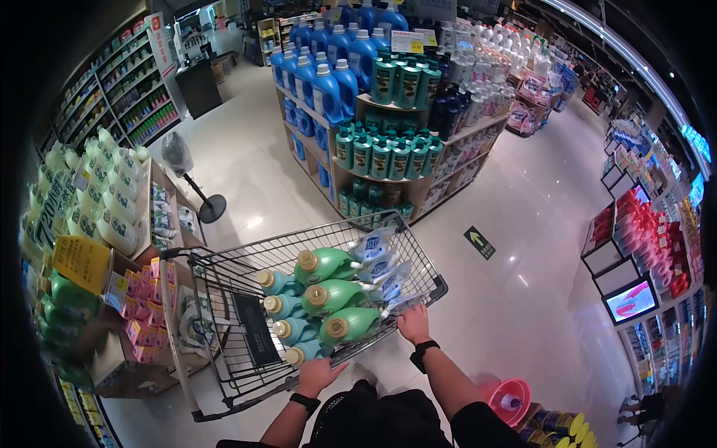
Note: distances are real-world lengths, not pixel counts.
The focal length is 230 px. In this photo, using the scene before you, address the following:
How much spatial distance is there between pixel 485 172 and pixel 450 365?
2.118 meters

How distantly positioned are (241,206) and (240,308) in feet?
4.624

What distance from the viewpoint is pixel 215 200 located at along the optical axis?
1.672 meters

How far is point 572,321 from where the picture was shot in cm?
136.1

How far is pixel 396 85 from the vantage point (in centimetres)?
84.9

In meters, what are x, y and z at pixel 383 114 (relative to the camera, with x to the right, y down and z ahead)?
(0.063, -0.565, 0.992)

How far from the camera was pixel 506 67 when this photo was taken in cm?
111.9

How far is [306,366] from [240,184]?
2.005m

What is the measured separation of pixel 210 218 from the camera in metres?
1.631

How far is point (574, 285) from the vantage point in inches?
61.19

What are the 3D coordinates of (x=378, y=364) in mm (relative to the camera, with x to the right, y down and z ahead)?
(53, 860, 1323)

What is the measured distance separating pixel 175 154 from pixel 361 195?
1.305 metres

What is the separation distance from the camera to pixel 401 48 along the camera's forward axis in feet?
2.342

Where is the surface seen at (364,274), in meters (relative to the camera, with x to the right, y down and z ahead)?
(-0.021, 0.152, 0.830)

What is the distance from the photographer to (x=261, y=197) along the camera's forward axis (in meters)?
1.818

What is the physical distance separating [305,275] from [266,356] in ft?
1.079

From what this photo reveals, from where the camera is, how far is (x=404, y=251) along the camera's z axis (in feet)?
2.997
